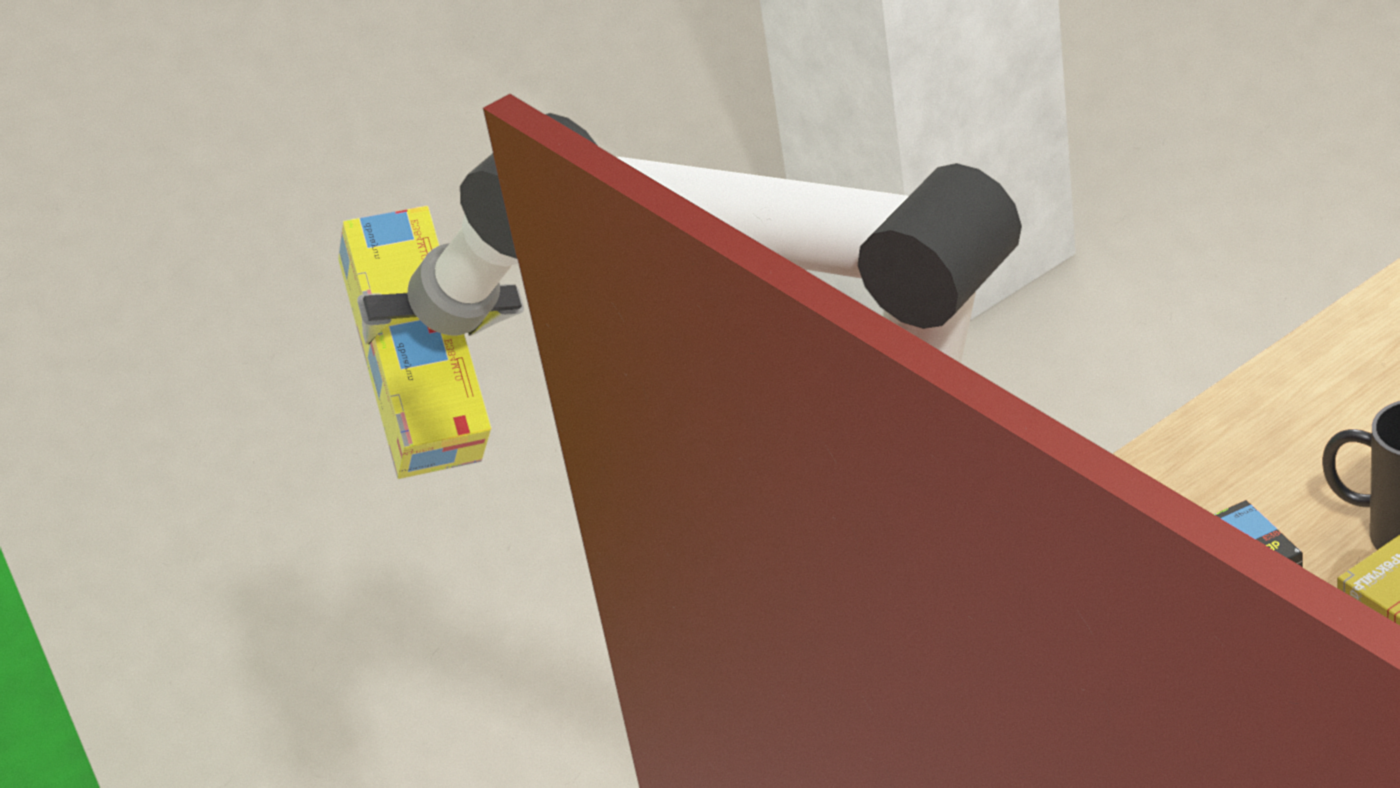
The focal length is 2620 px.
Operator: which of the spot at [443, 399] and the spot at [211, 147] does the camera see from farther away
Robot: the spot at [211, 147]
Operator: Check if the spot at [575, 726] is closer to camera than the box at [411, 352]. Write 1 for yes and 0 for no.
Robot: 0
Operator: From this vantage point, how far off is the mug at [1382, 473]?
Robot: 6.2 feet
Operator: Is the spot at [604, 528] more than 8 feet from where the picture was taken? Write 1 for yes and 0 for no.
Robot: 0
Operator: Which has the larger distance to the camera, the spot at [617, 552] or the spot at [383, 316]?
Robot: the spot at [383, 316]
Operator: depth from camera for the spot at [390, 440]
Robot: 6.7 feet
